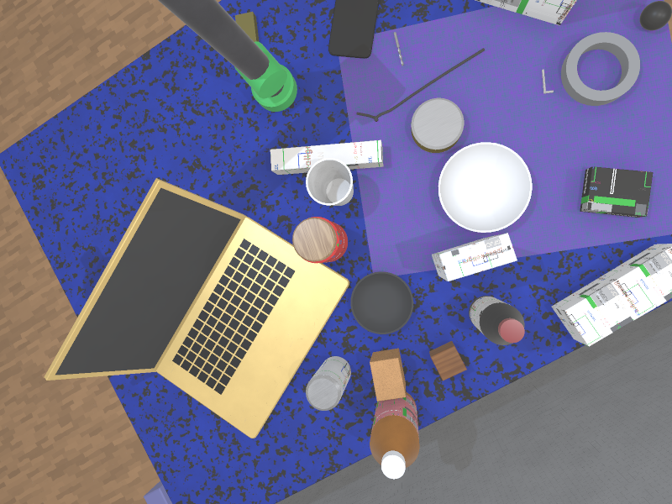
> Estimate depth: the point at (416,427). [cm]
65.5cm
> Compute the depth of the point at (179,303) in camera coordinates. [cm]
79.2cm
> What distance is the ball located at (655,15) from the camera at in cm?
69.0cm
